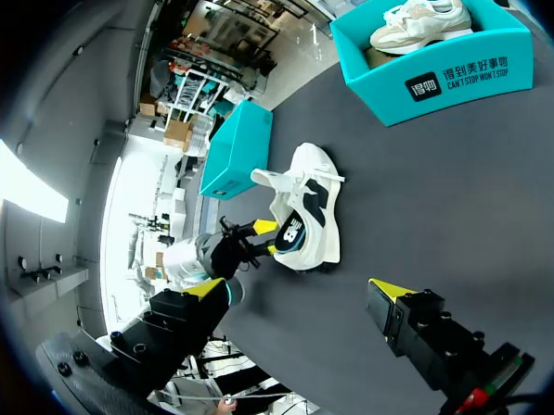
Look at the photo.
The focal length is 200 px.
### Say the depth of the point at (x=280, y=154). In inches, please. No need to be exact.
24 in

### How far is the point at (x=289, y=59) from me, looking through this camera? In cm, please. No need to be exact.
254 cm

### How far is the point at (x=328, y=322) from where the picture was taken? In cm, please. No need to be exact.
35 cm

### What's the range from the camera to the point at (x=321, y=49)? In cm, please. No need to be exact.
189 cm

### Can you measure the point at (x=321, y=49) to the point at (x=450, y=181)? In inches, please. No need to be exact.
105 in

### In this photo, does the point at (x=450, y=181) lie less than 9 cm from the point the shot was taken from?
No

